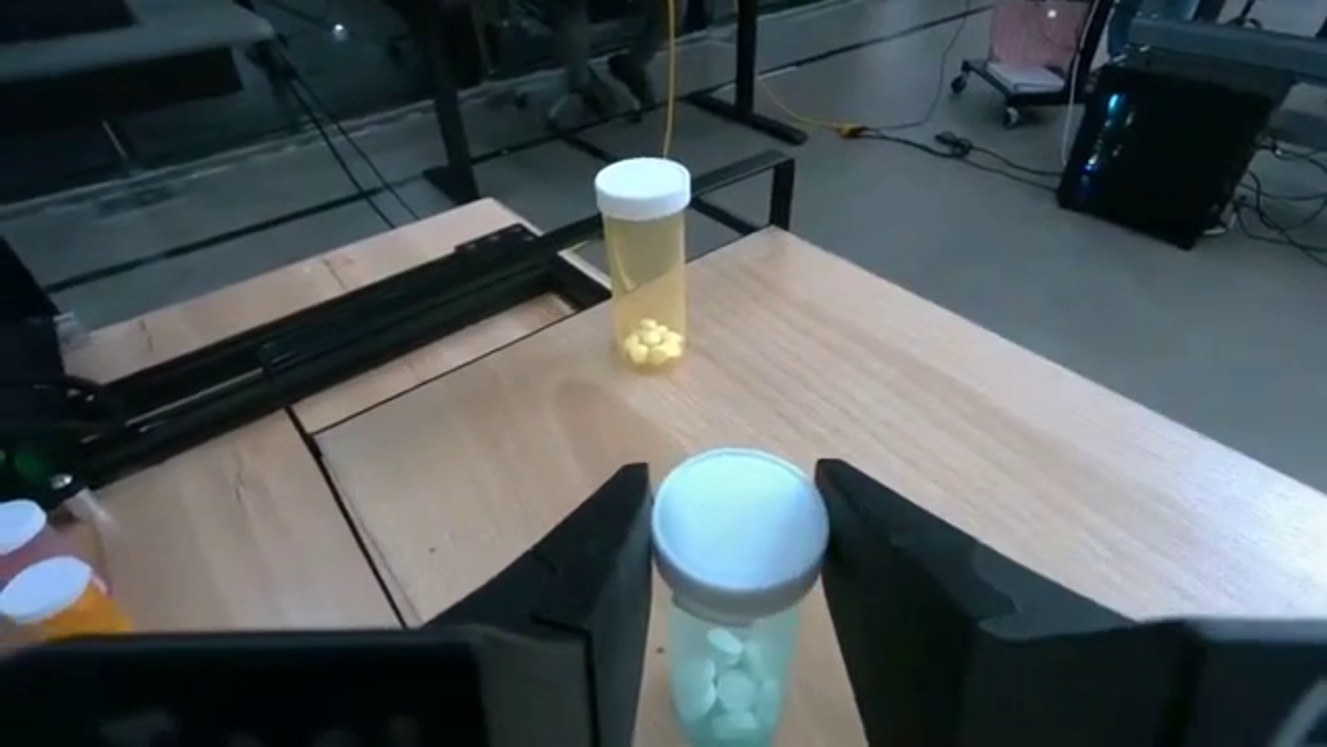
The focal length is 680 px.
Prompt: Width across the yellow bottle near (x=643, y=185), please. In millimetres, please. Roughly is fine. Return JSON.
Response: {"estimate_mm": 22}

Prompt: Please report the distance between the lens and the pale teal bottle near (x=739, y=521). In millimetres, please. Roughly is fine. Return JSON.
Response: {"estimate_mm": 96}

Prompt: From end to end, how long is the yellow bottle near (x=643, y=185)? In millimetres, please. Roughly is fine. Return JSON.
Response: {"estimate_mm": 66}

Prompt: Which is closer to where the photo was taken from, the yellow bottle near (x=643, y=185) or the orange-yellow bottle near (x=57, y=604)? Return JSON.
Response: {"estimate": "yellow bottle"}

